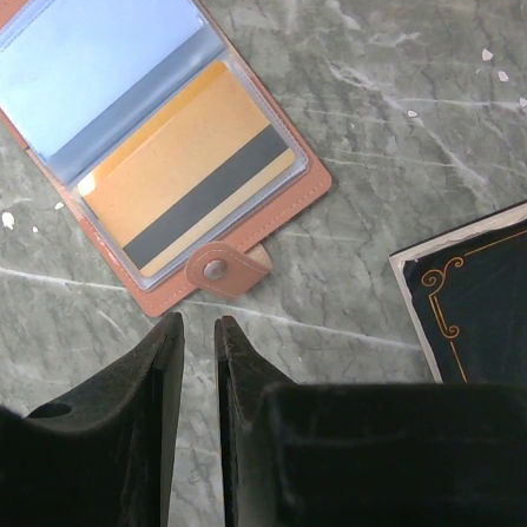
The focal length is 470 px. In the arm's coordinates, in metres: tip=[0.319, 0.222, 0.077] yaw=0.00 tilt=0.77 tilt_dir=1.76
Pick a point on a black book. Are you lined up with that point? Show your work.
Black book: pixel (494, 288)
Where the gripper would land, going straight down: (232, 289)
Gap right in the image ≈ 0.104 m
Gap up in the image ≈ 0.004 m
Image right, in the arm's axes = (cos(yaw), sin(yaw)) = (cos(0.00), sin(0.00)) = (1.000, 0.000)
Image up, in the arm's axes = (-sin(yaw), cos(yaw)) = (0.000, 1.000)
Move = gap right × image right + gap up × image up = 0.104 × (1.000, 0.000) + 0.004 × (0.000, 1.000) = (0.104, 0.004) m
Target = tip + move = (0.319, 0.222) + (0.104, 0.004) = (0.423, 0.226) m
Length of the move = √(0.104² + 0.004²) = 0.104 m
Lined up (within 0.02 m)? 0.104 ≥ 0.02, so no
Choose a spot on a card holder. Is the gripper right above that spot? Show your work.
Card holder: pixel (158, 137)
Where the gripper would land, going straight down: (232, 289)
Gap right in the image ≈ -0.034 m
Gap up in the image ≈ 0.066 m
Image right, in the arm's axes = (cos(yaw), sin(yaw)) = (cos(0.00), sin(0.00)) = (1.000, 0.000)
Image up, in the arm's axes = (-sin(yaw), cos(yaw)) = (0.000, 1.000)
Move = gap right × image right + gap up × image up = -0.034 × (1.000, 0.000) + 0.066 × (0.000, 1.000) = (-0.034, 0.066) m
Target = tip + move = (0.319, 0.222) + (-0.034, 0.066) = (0.285, 0.288) m
Length of the move = √((-0.034)² + 0.066²) = 0.074 m
Lined up (within 0.02 m)? 0.074 ≥ 0.02, so no
